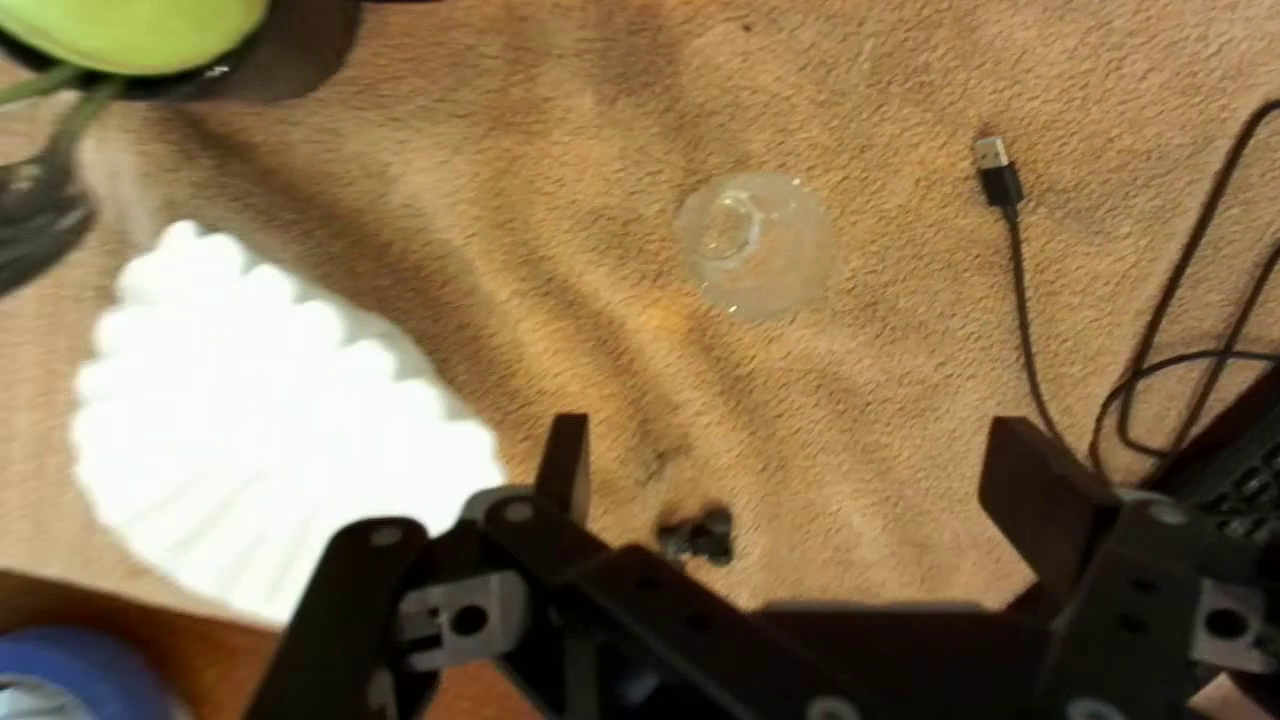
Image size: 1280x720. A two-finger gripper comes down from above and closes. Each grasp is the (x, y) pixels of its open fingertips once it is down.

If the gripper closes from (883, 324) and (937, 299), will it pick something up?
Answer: No

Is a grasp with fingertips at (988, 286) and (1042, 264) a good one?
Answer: Yes

